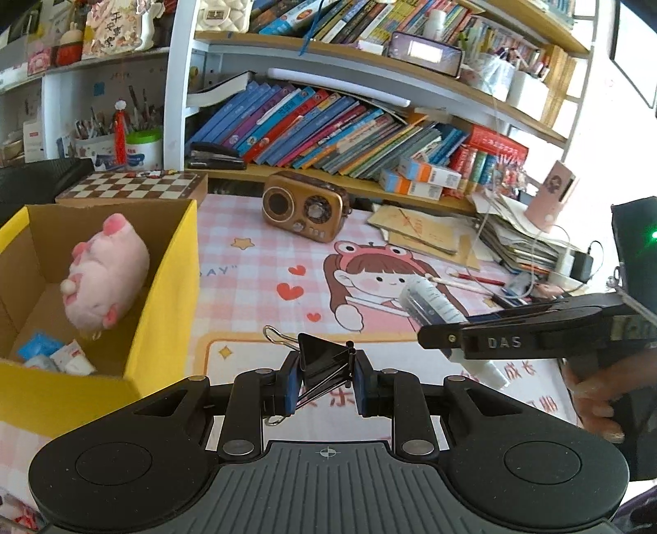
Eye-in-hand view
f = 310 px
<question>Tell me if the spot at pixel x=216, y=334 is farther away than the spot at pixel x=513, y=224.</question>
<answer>No</answer>
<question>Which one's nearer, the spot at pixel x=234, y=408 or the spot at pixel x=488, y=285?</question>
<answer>The spot at pixel x=234, y=408</answer>
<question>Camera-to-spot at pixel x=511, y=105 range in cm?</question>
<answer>About 51.9 cm</answer>
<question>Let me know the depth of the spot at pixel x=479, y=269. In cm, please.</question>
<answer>About 53.0 cm</answer>
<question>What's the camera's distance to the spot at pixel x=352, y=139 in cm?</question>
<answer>About 63.3 cm</answer>
